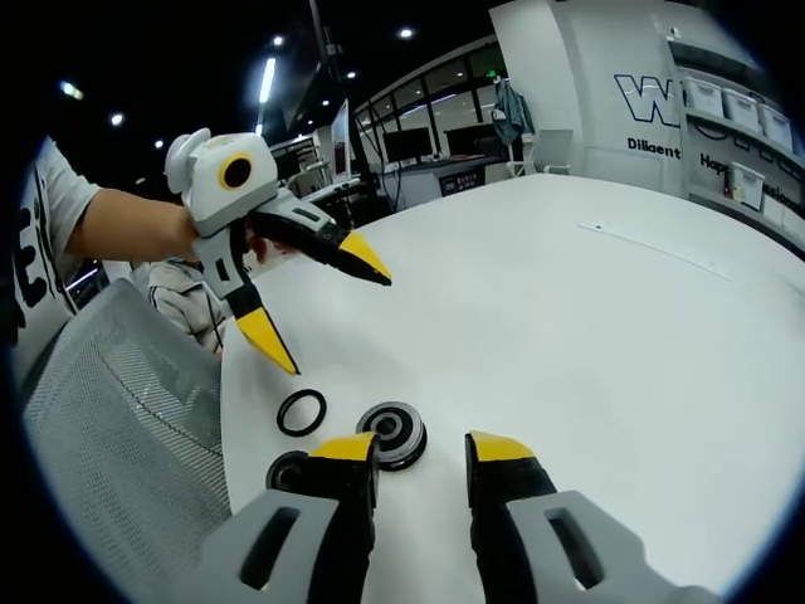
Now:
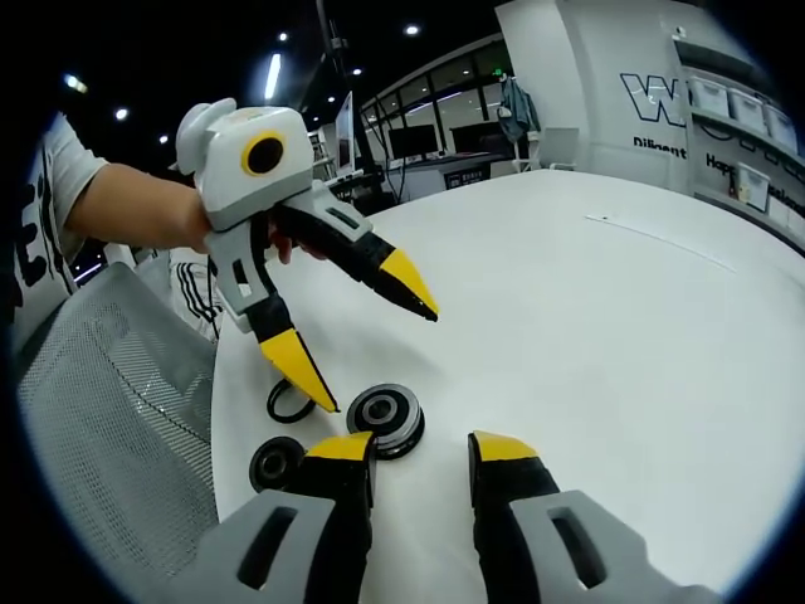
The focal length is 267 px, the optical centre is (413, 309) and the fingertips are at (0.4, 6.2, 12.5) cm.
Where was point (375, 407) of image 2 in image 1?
[382, 423]
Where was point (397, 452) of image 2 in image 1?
[402, 464]
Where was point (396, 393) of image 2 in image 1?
[401, 410]
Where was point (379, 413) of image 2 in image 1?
[386, 429]
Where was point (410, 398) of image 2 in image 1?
[413, 415]
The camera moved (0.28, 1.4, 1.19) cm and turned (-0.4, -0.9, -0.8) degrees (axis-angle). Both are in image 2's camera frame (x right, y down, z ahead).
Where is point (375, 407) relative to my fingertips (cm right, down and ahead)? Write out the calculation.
Match in image 1: (382, 423)
Lens distortion: too large to triangulate
Depth ~ 14.0 cm
Right of the camera ~ -2.1 cm
Down from the camera ~ 5.4 cm
From the fingertips = (right, down, depth) - fingertips = (-2.1, 5.4, 14.0) - (0.4, 6.2, 12.5) = (-2.5, -0.8, 1.5) cm
Between the fingers? maybe
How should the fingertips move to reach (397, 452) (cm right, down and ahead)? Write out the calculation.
Match in image 1: (402, 464)
Lens distortion: too large to triangulate
Depth ~ 12.6 cm
Right of the camera ~ -0.9 cm
Down from the camera ~ 7.5 cm
From the fingertips = (right, down, depth) - fingertips = (-0.9, 7.5, 12.6) - (0.4, 6.2, 12.5) = (-1.3, 1.3, 0.1) cm
Between the fingers? maybe
